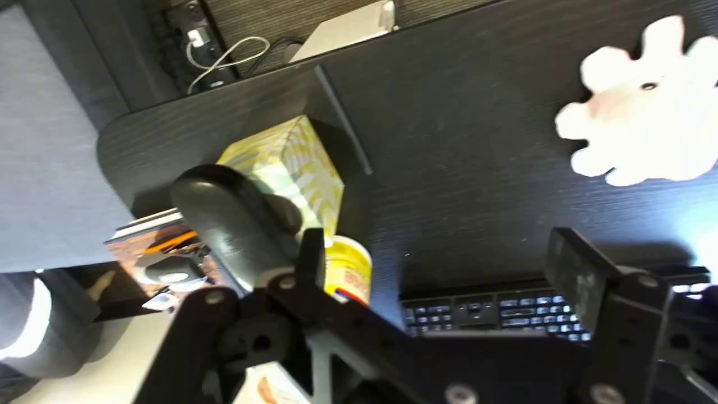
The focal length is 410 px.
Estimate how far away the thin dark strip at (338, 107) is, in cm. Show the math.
Actual size ≈ 15.1 cm
Edges: (317, 65), (371, 174)
Size in pixels = sqrt((371 - 317)^2 + (174 - 65)^2) = 122 px
Distance from the camera = focal length * actual size / size in pixels = 410 * 15.1 / 122 = 50.7 cm
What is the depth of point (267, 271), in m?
0.424
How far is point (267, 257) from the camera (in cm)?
41.6
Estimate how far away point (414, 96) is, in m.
0.486
